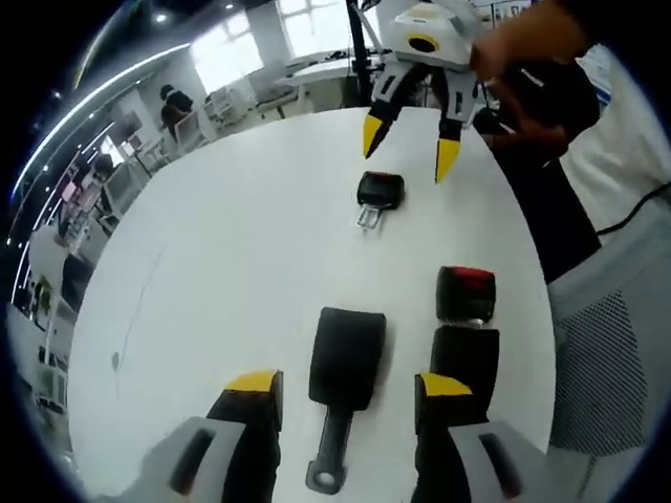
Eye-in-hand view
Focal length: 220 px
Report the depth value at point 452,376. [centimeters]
12.6 centimeters
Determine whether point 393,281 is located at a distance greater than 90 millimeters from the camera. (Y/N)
Y
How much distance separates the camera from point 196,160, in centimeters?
52.9 centimeters
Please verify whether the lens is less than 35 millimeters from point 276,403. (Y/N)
N
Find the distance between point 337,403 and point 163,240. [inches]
16.7 inches
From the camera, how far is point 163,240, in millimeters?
325 millimeters
